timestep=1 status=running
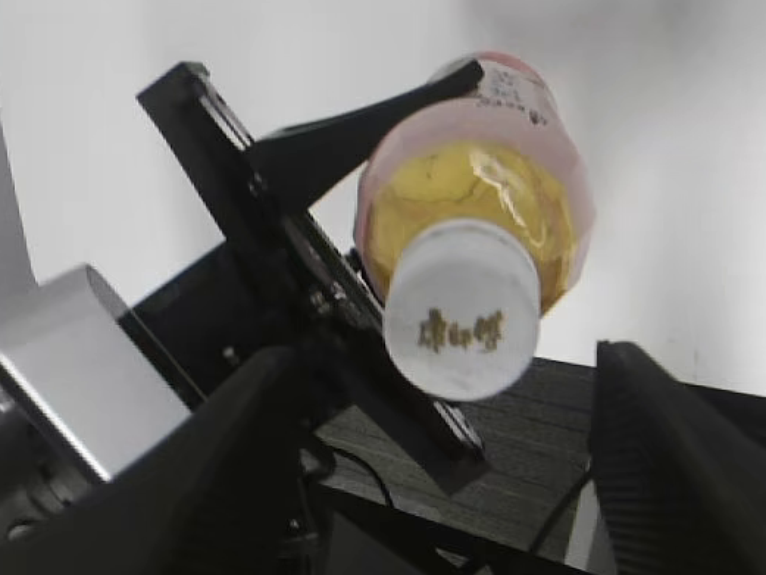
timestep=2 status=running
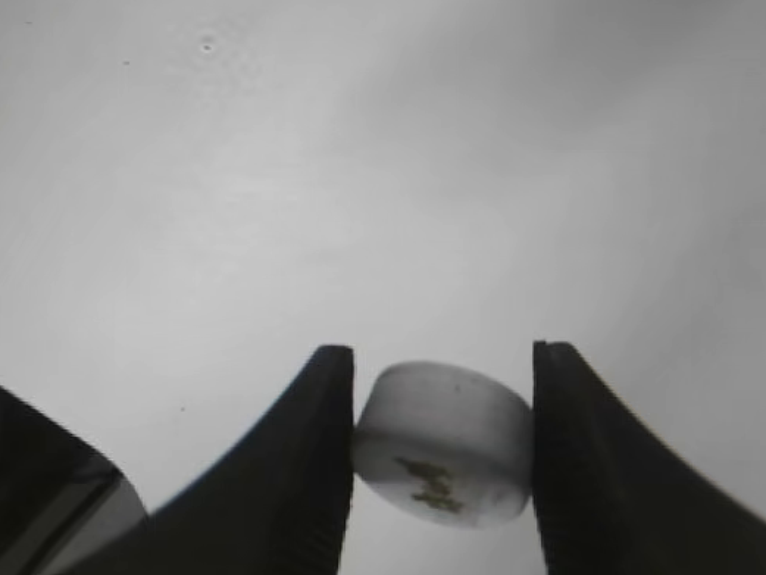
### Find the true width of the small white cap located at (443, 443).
About 1.0 inches, judging by the image.

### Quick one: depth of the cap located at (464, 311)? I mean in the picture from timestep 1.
I'd estimate 5.0 inches.

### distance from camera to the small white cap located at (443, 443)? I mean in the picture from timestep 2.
About 4.0 inches.

